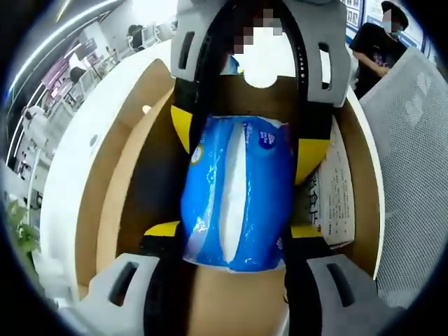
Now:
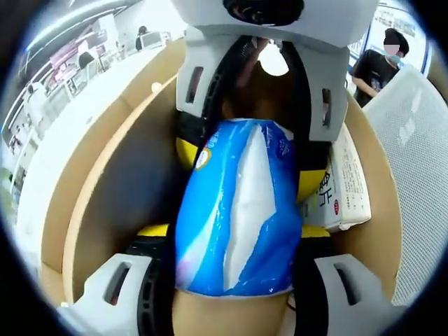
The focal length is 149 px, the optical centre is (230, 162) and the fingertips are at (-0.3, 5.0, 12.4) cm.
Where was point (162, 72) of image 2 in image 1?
[150, 93]
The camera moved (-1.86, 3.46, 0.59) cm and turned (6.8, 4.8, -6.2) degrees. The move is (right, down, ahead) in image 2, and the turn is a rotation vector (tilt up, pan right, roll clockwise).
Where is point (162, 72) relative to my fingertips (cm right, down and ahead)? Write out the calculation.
Same point in image 1: (150, 93)
Lens distortion: too large to triangulate
Depth by eye ≈ 14.6 cm
Right of the camera ≈ -8.5 cm
Down from the camera ≈ -11.3 cm
Offset = (right, down, depth) - fingertips = (-8.5, -11.3, 14.6) - (-0.3, 5.0, 12.4) = (-8.2, -16.3, 2.2) cm
Between the fingers? no
